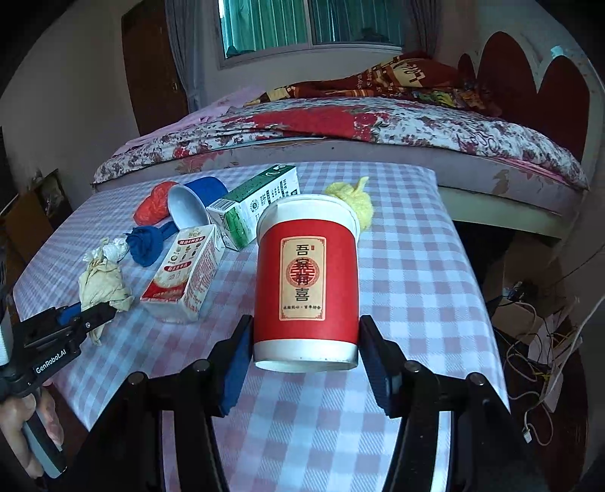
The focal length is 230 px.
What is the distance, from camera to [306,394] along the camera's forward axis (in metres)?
0.137

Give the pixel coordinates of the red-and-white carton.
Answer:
(185,276)

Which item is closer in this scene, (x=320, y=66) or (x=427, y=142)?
(x=427, y=142)

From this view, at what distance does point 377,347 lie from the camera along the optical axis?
8.5 centimetres

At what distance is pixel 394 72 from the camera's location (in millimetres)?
885

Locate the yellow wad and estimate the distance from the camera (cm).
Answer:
[356,200], 23.0 cm

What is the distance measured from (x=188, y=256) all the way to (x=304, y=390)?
0.163 meters

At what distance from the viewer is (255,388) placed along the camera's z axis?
0.144 metres

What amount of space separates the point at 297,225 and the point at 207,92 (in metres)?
2.297

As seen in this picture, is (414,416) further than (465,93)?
No

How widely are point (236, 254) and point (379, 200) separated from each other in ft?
0.661

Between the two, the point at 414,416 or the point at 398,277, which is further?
the point at 398,277

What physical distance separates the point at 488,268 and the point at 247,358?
931mm

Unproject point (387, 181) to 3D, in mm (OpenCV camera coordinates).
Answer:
(134, -130, 345)

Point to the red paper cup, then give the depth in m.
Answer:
(306, 280), 0.096 m

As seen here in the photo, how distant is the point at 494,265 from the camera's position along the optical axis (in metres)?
0.656

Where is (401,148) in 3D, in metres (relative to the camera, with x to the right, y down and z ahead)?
(0.210, -0.245, 0.434)

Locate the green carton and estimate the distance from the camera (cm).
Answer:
(257, 204), 25.5 cm

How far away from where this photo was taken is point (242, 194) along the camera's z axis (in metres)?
0.246

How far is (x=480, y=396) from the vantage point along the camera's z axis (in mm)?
51

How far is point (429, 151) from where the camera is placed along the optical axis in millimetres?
419
